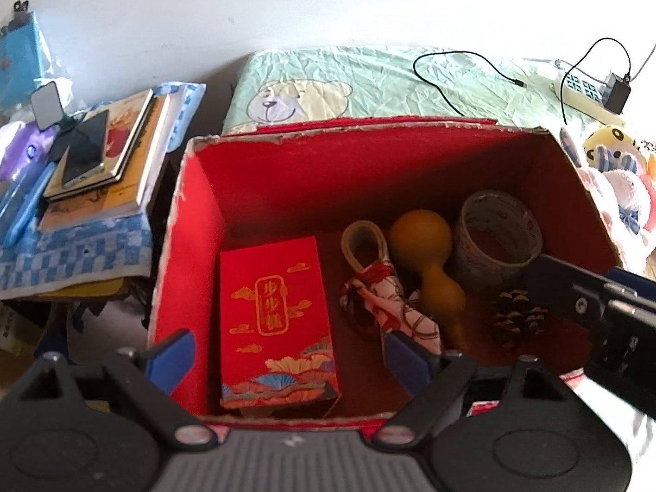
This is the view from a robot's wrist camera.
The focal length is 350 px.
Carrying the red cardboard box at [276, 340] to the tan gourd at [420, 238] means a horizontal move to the right in the frame.
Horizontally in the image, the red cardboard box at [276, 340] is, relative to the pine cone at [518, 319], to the left.
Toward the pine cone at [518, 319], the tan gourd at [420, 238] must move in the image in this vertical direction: down.
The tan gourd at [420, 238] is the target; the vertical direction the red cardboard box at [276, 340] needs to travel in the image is up.
